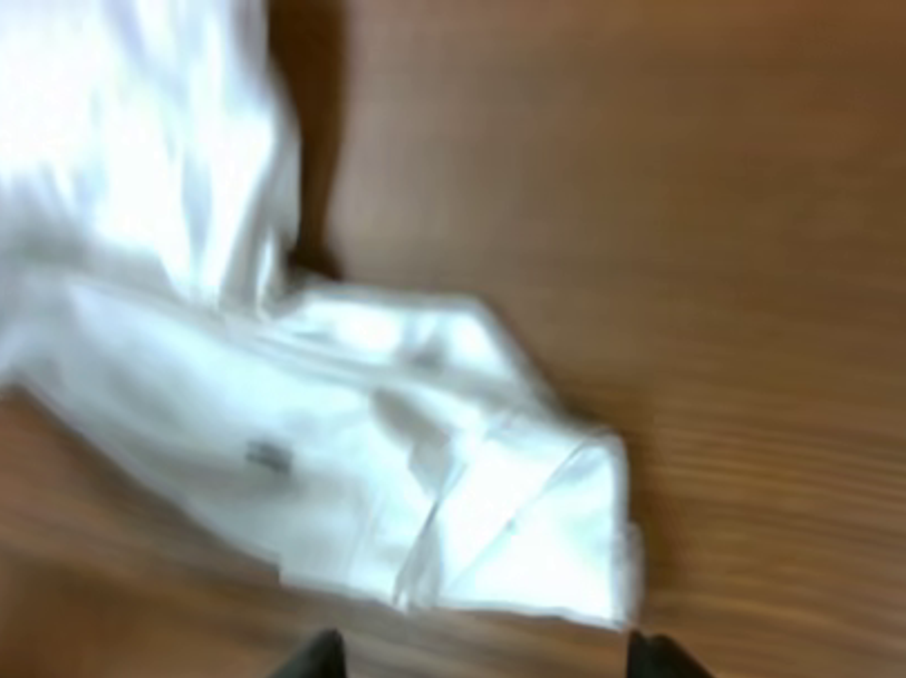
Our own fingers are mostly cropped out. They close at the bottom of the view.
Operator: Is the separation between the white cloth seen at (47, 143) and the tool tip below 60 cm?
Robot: Yes.
